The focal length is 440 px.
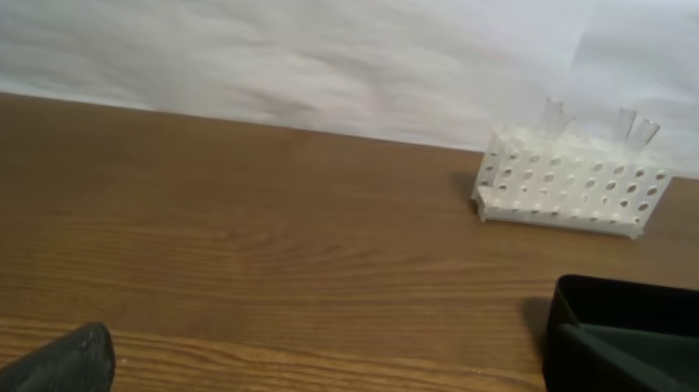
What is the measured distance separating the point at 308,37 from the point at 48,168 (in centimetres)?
34.2

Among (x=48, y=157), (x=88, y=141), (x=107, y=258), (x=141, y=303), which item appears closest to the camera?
(x=141, y=303)

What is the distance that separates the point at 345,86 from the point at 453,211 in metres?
0.230

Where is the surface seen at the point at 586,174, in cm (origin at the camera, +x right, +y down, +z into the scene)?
(24.4, -2.3, 46.9)

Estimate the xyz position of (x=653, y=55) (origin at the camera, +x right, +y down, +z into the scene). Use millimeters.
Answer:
(392, -182, 587)

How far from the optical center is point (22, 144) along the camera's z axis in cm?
48.9

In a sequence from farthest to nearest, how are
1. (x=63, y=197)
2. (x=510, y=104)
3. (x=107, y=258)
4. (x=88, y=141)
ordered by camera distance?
(x=510, y=104) → (x=88, y=141) → (x=63, y=197) → (x=107, y=258)

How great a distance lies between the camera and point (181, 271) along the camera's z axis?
35.5cm

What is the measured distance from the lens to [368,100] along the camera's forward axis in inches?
24.13

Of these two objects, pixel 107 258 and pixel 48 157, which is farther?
pixel 48 157

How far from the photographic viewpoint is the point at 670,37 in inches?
22.69

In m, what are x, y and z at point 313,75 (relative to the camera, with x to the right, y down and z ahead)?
(-0.048, -0.163, 0.594)

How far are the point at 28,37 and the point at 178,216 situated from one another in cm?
38.8

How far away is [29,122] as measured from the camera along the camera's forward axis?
0.538 metres

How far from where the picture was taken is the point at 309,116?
2.048ft

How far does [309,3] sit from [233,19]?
0.331 feet

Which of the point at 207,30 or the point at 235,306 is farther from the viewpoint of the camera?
the point at 207,30

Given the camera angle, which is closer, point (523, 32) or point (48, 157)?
point (48, 157)

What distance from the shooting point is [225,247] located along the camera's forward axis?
0.386 m

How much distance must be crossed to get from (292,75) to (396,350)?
0.403m

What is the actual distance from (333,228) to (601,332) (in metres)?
0.241

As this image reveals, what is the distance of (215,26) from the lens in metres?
0.562

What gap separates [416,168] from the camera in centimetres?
57.8
